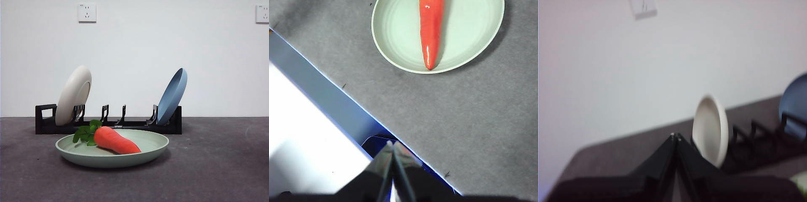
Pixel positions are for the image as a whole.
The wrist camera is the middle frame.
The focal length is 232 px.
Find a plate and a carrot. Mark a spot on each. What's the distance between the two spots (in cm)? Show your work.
Plate: pixel (467, 28), depth ≈ 35.3 cm
Carrot: pixel (431, 20), depth ≈ 34.0 cm
Offset in the image plane ≈ 5.7 cm
Depth offset = 35.3 - 34.0 = 1.3 cm
Distance = √(offset in the image plane² + depth offset²) = √(5.7² + 1.3²) = 5.8 cm
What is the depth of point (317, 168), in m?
0.374
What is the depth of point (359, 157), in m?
0.356
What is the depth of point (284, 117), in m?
0.414
